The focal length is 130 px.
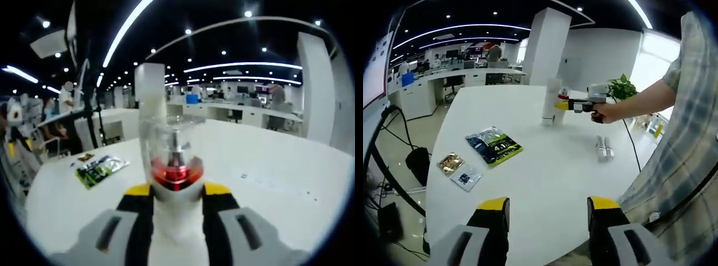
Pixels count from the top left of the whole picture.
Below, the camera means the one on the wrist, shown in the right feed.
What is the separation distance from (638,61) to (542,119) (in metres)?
2.75

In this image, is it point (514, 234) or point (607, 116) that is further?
point (607, 116)

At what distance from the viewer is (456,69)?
7.902ft

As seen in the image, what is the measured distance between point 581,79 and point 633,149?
3.00 metres

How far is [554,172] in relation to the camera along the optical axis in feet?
0.96

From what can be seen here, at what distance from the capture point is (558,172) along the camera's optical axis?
0.29m

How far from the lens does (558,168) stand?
0.31 metres

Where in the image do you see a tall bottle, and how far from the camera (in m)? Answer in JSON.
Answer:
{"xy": [551, 99], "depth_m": 0.441}

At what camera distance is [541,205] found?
213mm

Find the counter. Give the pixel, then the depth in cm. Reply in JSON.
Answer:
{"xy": [547, 169], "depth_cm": 30.0}

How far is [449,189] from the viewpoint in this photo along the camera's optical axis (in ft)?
0.62

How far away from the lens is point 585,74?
2.87m

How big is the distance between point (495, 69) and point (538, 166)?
307.7 centimetres

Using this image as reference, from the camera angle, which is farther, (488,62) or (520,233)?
(488,62)

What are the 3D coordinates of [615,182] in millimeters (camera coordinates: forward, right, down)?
(287, 208, 136)

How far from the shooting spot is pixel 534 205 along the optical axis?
0.21 m

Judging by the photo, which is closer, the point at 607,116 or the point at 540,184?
the point at 540,184

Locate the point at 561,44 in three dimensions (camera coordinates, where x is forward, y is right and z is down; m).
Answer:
(2.432, 0.469, -2.151)

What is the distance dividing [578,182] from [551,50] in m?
3.00
